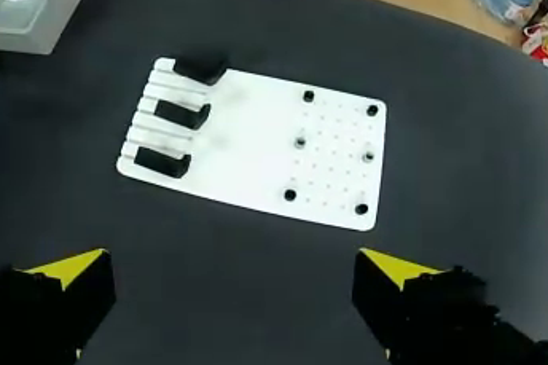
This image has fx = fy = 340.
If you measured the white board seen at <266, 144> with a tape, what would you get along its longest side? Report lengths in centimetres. 29.4 centimetres.
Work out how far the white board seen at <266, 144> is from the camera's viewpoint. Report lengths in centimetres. 37.6 centimetres.
